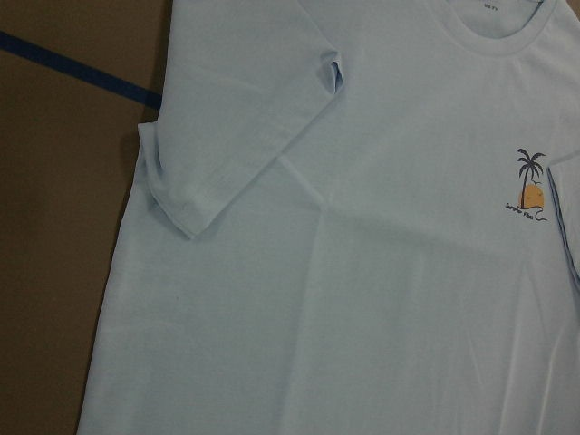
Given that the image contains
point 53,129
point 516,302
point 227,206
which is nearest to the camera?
point 53,129

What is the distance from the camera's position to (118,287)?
265 mm

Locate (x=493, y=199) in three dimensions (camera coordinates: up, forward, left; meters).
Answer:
(0.019, 0.402, -0.193)

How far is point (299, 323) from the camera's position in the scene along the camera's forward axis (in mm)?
315

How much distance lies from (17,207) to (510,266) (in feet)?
1.348

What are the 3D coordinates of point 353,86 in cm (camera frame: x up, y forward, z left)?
(10.7, 33.8, -5.1)

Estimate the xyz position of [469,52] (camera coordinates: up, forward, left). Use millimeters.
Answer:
(156, 390, -166)

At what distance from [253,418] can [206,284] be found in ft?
0.339

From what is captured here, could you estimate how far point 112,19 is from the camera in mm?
265

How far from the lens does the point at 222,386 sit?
11.46 inches

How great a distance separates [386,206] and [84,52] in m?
0.243

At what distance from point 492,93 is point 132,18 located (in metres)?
0.323

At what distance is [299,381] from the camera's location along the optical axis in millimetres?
315

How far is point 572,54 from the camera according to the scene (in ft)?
1.491

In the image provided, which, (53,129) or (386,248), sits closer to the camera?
(53,129)

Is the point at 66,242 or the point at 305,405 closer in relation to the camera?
the point at 66,242

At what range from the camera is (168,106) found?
27.6 centimetres

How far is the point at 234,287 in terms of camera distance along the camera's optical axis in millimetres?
295

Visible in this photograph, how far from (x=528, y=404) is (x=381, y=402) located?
0.600 feet

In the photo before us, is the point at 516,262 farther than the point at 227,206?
Yes

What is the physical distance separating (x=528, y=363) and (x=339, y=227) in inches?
10.20

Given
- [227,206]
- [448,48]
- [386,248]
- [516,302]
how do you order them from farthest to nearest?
[516,302], [448,48], [386,248], [227,206]

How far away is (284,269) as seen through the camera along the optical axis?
311 mm
